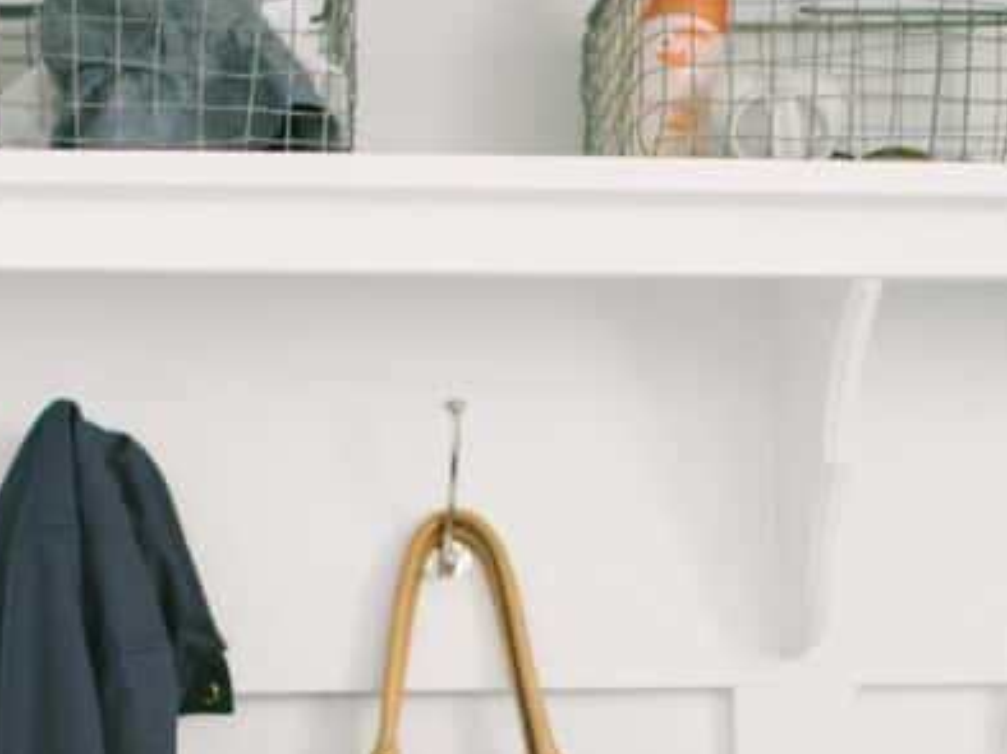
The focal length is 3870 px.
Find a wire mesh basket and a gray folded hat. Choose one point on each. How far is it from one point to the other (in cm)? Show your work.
Wire mesh basket: at (862, 39), depth: about 260.4 cm
Gray folded hat: at (172, 62), depth: about 248.9 cm
Difference in the image plane: about 45.6 cm
Depth difference = 260.4 - 248.9 = 11.5 cm
Distance = sqrt(difference in the image plane^2 + depth difference^2) = sqrt(45.6^2 + 11.5^2) = 47.0 cm
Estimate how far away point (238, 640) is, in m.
2.703
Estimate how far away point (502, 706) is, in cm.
272.9
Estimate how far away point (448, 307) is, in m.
2.727
